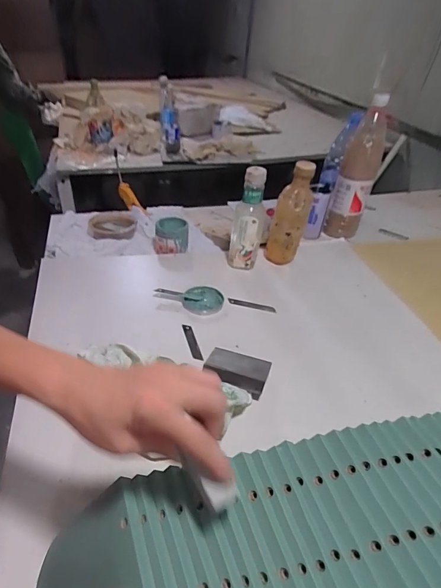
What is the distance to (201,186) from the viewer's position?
1.578 m

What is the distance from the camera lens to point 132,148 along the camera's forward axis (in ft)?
5.323

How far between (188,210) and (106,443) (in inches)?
39.49

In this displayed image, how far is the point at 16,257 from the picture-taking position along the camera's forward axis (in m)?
2.347

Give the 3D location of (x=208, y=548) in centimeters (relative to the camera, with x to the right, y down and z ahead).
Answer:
(-0.9, 20.2, 25.8)

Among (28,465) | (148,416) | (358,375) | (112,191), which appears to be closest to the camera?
(148,416)

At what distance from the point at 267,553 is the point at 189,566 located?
63mm

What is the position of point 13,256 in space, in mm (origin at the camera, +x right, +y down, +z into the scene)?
(-1360, -232, 2355)

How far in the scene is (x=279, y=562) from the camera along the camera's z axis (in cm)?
25.9

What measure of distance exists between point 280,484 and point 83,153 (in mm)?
1538

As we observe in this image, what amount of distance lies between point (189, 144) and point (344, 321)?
1.094m

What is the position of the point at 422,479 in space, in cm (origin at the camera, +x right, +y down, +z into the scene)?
(18.0, 16.9, 32.9)

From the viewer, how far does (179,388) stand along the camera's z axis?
26.4cm

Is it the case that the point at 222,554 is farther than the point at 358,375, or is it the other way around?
the point at 358,375

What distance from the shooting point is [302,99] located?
2.497 m

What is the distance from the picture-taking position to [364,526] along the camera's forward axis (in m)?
0.289

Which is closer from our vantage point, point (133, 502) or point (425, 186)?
point (133, 502)

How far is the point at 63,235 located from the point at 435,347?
87.1cm

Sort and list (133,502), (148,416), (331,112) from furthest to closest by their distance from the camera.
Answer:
(331,112) → (133,502) → (148,416)

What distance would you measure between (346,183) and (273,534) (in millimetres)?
891

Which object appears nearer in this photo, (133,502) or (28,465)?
(133,502)

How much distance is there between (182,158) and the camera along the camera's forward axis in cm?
153.3

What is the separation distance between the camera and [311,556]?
0.875ft
